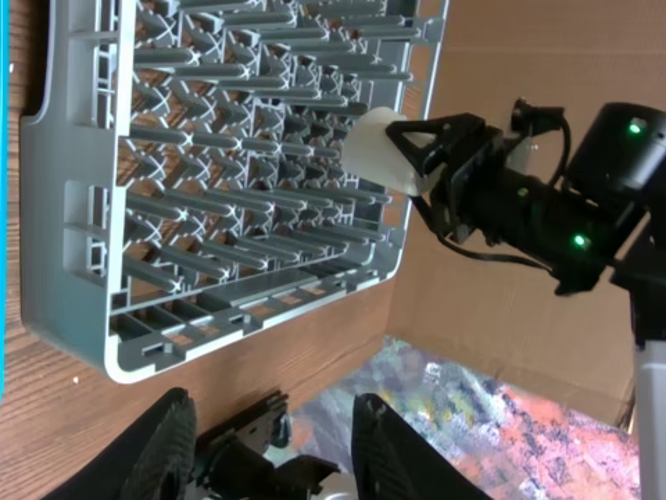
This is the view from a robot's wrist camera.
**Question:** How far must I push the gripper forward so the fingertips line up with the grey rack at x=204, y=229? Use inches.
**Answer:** 13.1 in

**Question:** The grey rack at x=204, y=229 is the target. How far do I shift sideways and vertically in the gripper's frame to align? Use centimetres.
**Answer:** 6.9 cm to the left, 10.3 cm down

